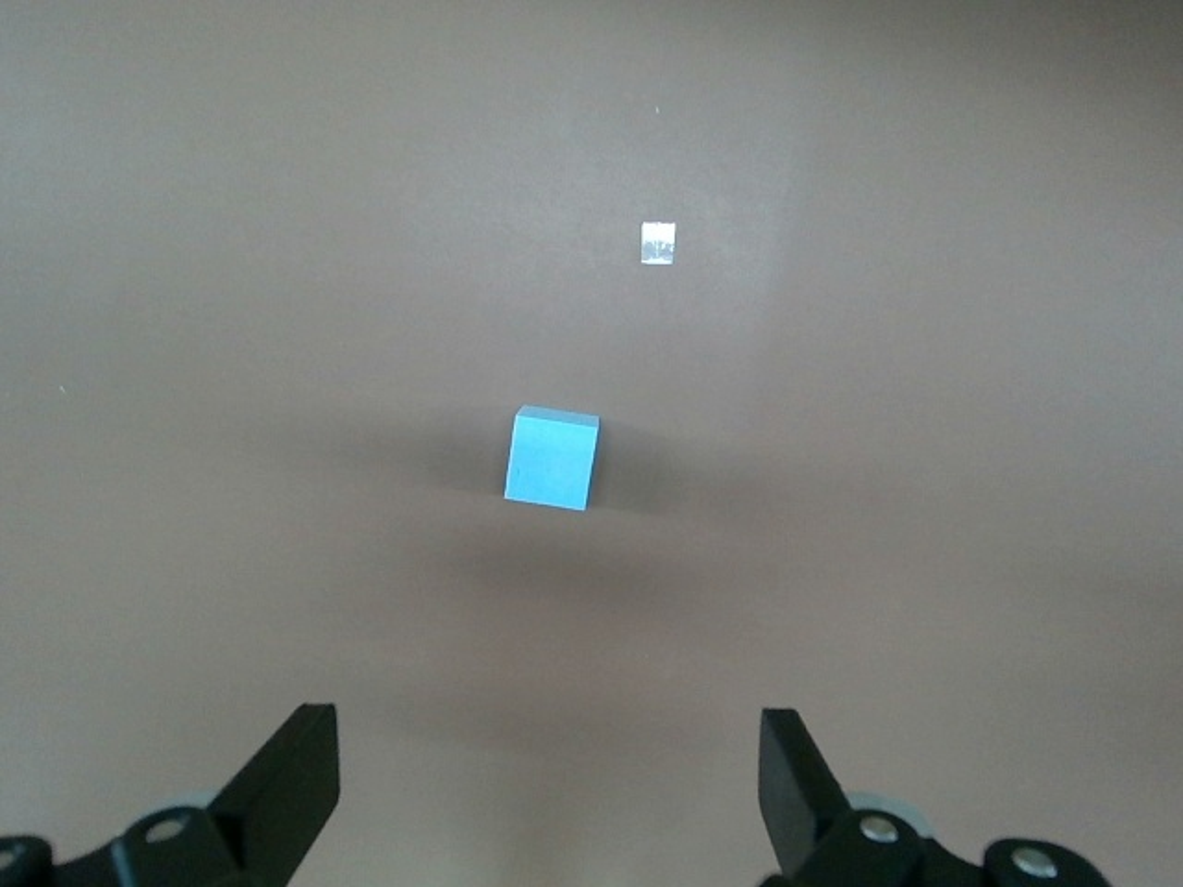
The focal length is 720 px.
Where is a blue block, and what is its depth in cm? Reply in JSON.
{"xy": [551, 459], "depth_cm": 51.5}
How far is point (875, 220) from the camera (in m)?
0.526
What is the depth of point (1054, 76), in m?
0.504
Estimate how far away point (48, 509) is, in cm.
57.9
